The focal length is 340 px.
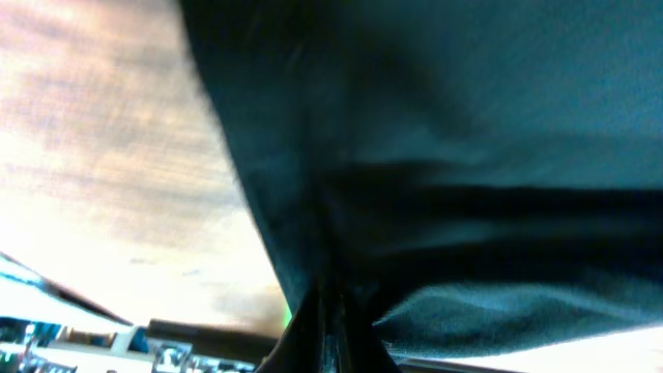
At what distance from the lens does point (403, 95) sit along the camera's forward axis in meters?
0.08

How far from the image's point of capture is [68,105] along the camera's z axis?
91mm

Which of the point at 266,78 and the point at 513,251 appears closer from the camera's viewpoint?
the point at 266,78

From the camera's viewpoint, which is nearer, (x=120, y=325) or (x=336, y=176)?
(x=336, y=176)

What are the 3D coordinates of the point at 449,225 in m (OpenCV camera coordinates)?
(0.042, 0.014, 0.120)

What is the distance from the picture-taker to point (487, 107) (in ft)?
0.26

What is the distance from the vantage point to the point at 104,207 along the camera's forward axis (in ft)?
0.47

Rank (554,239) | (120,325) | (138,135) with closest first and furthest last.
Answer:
(138,135)
(554,239)
(120,325)

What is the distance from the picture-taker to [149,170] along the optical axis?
11.3cm

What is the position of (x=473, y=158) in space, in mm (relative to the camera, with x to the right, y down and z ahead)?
(39, -8, 93)

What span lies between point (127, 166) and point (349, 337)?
0.309 ft

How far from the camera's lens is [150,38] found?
71mm

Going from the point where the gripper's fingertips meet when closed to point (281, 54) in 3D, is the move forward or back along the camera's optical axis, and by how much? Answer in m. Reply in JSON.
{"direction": "back", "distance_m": 0.023}

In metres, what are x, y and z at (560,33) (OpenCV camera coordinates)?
(0.043, -0.029, 0.063)

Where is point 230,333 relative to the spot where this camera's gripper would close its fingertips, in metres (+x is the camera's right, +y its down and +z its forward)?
(-0.113, 0.130, 0.280)

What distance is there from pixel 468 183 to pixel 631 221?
55mm

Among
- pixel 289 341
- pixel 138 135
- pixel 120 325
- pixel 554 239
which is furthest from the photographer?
pixel 120 325

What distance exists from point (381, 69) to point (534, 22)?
0.096 ft

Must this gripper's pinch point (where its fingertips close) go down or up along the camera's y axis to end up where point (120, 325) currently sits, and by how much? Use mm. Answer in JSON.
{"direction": "down", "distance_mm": 130}

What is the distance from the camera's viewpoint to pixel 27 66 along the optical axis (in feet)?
0.27

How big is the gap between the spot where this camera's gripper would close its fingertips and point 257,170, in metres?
0.05

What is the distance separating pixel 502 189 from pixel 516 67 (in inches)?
1.69

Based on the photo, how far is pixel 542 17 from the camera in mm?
60

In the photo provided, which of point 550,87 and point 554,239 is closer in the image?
point 550,87

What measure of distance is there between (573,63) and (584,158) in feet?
0.11

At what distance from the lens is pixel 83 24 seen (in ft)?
0.23

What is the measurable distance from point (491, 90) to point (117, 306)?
0.38 meters
